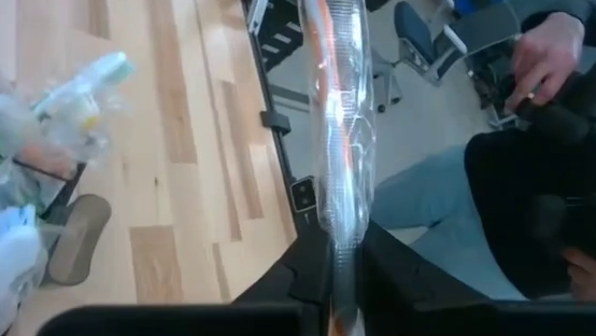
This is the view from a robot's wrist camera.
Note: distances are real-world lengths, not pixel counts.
Operator: How far are the spot at pixel (200, 215) and the spot at pixel (478, 335) from each other?
Robot: ~0.398 m.
Operator: How far is the wrapped orange toothbrush at (335, 112) from me, looking through this camera?
Robot: ~0.094 m.
Operator: farther from camera: the spot at pixel (478, 335) or the spot at pixel (349, 38)?
Robot: The spot at pixel (349, 38).
Operator: Compute the depth of the spot at pixel (370, 236) in camera coordinates.
Robot: ~0.089 m.
Operator: how far the spot at pixel (349, 38) from the wrapped orange toothbrush at (335, 112)
Robot: ~0.021 m.
Operator: When you look at this photo, can you tell me which of the two, the spot at pixel (200, 215) or the spot at pixel (270, 123), is positioned farther away from the camera that took it?
Robot: The spot at pixel (270, 123).
